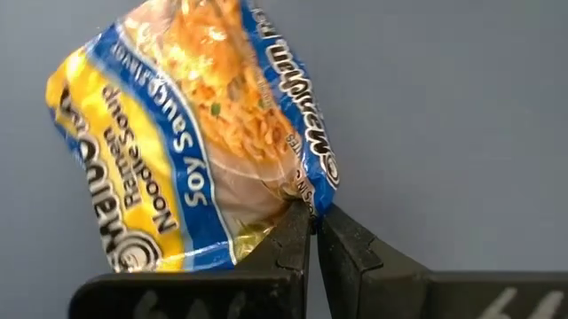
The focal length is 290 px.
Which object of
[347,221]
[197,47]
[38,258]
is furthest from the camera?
[38,258]

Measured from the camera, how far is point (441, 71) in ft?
0.51

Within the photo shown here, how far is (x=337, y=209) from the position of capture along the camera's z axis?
96mm

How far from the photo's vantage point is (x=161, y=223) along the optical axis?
10.8 cm

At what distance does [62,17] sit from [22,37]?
0.079 ft

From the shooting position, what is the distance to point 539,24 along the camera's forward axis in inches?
6.29

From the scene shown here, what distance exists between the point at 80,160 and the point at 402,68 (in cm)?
16.2

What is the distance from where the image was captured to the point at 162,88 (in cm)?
10.8

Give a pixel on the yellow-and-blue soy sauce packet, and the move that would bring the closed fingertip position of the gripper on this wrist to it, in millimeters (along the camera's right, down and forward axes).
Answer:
(192,133), offset (-45, -30, -4)

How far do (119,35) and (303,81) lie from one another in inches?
3.05

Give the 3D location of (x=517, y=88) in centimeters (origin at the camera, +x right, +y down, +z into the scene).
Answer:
(12.6, -4.0, 15.4)

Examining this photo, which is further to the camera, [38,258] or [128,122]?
[38,258]

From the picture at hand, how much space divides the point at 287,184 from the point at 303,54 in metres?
0.09

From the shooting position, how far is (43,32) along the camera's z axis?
15.8 cm

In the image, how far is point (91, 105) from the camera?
0.12 m

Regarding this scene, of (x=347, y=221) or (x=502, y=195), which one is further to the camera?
(x=502, y=195)

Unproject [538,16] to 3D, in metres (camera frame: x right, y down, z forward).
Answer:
(0.142, -0.082, 0.160)

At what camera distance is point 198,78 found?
0.11 meters
